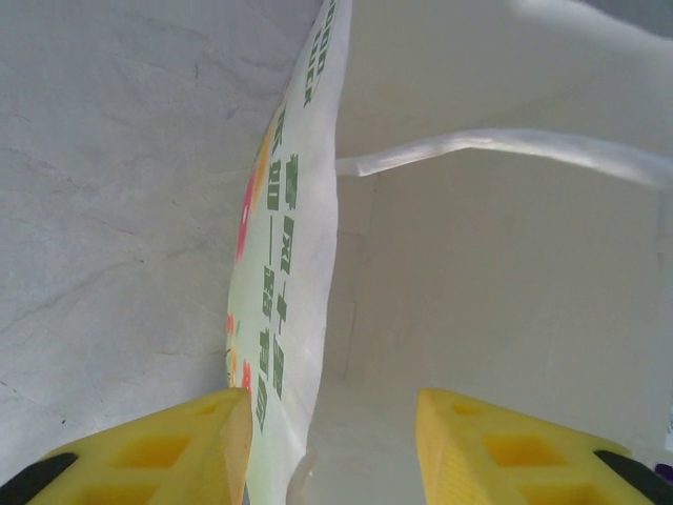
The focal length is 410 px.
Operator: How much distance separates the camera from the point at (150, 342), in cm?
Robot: Looks like 33.5 cm.
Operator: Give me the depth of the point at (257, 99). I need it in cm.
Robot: About 35.2 cm from the camera.
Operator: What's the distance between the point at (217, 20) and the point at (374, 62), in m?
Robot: Estimated: 0.215 m.
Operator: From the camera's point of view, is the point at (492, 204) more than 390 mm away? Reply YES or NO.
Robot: NO
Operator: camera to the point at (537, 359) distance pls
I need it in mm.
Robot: Roughly 197 mm.
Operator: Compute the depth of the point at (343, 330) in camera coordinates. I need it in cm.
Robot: About 38.5 cm from the camera.
